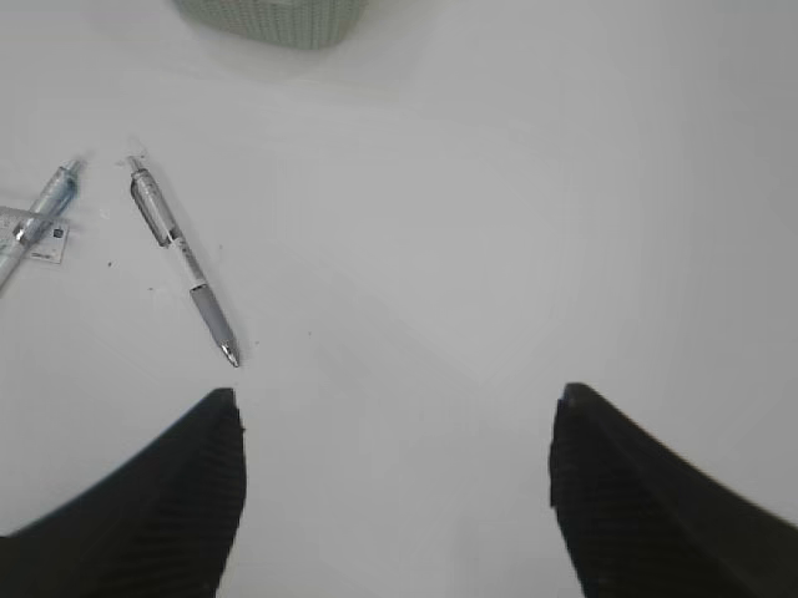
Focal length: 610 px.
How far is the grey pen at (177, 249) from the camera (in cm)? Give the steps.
True size ≈ 14.9 cm
Edges: (127, 159), (239, 360)
Size in the image = √((239 − 127)² + (360 − 159)²) = 230 px
Depth = focal length × true size ÷ size in the image = 610 × 14.9 ÷ 230 = 39.5 cm
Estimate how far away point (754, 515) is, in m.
0.075
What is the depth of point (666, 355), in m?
0.425
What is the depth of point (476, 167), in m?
0.427
